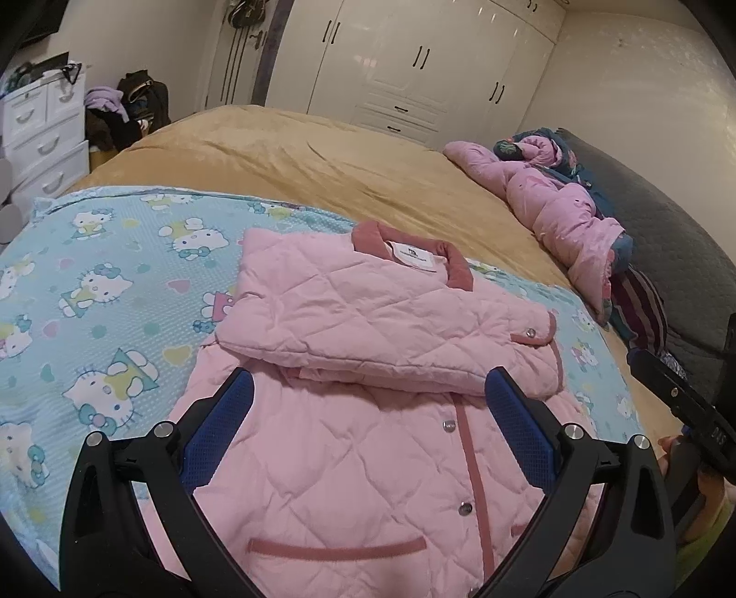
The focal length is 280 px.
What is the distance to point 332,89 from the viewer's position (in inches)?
75.83

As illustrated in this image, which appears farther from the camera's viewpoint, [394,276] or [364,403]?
[394,276]

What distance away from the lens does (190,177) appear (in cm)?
51.2

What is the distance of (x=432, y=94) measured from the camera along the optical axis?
1998 millimetres

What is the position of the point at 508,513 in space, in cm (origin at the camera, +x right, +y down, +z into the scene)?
(14.4, 22.2, 20.4)

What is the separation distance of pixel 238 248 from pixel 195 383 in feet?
0.824

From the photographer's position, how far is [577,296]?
0.700m

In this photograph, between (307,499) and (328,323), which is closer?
(307,499)

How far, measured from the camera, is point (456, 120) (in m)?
2.179

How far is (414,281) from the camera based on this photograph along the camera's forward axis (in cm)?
36.3

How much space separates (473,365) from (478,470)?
0.384 ft

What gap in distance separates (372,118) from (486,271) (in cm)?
219.2

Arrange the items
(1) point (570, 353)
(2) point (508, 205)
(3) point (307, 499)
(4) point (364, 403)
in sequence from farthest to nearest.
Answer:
(2) point (508, 205) > (1) point (570, 353) > (4) point (364, 403) > (3) point (307, 499)

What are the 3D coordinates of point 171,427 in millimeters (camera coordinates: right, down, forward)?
(-58, 38, 63)

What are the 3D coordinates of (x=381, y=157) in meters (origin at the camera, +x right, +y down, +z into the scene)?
(0.053, -0.570, 1.046)

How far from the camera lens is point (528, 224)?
40.01 inches

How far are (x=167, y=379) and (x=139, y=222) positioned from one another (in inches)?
12.48

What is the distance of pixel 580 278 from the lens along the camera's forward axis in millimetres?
725

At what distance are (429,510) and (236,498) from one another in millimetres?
164

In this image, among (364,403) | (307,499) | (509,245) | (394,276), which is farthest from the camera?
(509,245)

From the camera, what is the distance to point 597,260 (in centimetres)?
63.7

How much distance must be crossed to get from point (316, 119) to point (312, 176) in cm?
86.6

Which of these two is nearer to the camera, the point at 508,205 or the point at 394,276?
the point at 394,276
